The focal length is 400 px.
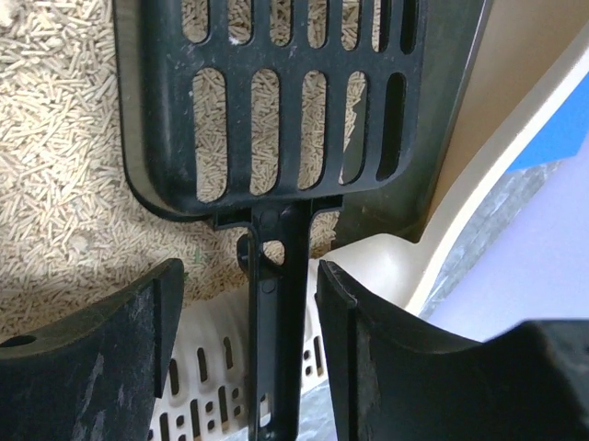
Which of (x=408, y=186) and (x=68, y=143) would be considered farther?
(x=408, y=186)

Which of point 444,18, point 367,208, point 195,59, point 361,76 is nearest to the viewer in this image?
point 195,59

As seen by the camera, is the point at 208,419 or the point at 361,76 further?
the point at 208,419

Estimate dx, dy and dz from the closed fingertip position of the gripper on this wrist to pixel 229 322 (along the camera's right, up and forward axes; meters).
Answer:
(-0.010, -0.024, 0.015)

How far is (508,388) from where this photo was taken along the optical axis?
40 millimetres

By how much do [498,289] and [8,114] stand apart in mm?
540

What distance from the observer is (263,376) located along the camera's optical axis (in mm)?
163

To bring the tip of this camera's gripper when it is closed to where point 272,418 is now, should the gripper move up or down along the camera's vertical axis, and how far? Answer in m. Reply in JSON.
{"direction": "down", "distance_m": 0.069}

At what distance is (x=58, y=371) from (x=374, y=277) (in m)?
0.160

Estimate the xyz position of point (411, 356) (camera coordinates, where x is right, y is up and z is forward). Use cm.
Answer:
(1.6, -1.8, 5.6)

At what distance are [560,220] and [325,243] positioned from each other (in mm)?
418

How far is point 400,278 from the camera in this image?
202 mm

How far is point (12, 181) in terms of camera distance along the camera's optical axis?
0.133m

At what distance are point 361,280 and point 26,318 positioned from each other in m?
0.151

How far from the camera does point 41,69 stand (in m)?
0.126

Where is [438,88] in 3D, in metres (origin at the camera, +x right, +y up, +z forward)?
(0.066, 0.060, 0.187)

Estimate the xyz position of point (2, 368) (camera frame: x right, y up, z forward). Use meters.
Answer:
(-0.037, -0.019, 0.048)

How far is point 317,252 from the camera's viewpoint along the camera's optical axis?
0.814ft

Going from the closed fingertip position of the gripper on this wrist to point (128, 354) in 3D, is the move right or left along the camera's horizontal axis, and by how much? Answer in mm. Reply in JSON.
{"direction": "left", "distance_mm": 23}

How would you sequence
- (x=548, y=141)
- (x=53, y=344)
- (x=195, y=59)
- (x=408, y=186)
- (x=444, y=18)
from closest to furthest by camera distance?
1. (x=53, y=344)
2. (x=195, y=59)
3. (x=444, y=18)
4. (x=408, y=186)
5. (x=548, y=141)

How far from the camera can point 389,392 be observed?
0.065m

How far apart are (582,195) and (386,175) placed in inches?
20.21

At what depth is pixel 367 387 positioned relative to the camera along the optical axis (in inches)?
3.06

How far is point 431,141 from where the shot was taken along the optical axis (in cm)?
19.1

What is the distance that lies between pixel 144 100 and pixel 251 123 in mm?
28

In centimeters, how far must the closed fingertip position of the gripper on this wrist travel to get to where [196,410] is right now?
6.3
